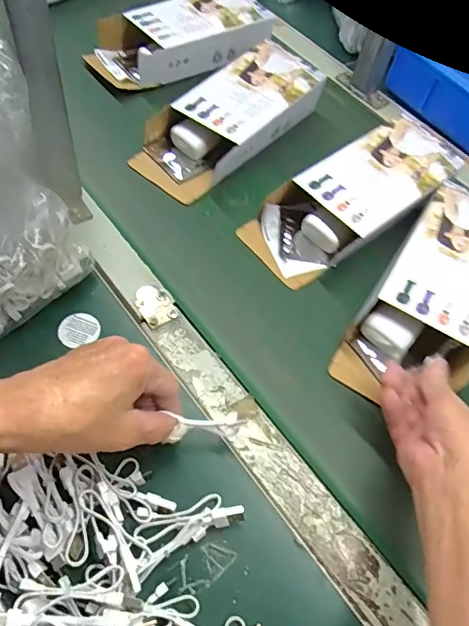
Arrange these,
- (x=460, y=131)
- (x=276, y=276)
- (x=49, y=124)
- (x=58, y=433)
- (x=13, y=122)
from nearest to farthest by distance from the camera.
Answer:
(x=58, y=433) < (x=13, y=122) < (x=49, y=124) < (x=276, y=276) < (x=460, y=131)

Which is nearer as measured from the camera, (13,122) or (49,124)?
(13,122)

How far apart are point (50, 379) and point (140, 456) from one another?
121 millimetres

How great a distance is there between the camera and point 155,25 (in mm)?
599

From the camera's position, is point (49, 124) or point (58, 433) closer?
point (58, 433)

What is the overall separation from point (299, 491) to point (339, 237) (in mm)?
250

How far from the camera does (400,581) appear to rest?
1.100ft

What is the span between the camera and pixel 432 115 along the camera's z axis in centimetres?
62.3

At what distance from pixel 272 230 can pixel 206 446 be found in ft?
0.782

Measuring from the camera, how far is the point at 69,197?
1.469 feet

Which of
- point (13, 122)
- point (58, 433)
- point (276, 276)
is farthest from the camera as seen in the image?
point (276, 276)

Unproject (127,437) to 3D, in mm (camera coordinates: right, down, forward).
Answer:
(-67, 78, 289)

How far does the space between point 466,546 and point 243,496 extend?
0.155m

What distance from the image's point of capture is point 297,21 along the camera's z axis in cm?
77.5

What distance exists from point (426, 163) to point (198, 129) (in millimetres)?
256

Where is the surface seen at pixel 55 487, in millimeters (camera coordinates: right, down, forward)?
(-124, 121, 322)

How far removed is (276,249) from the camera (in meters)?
0.493

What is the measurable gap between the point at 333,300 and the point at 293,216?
0.106m

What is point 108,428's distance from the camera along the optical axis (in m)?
0.275

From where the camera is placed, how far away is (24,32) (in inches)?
12.97

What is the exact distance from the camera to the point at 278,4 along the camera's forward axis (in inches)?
30.60

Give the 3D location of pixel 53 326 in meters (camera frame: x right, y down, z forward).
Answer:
(-0.157, 0.012, 0.402)

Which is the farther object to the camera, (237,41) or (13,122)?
(237,41)
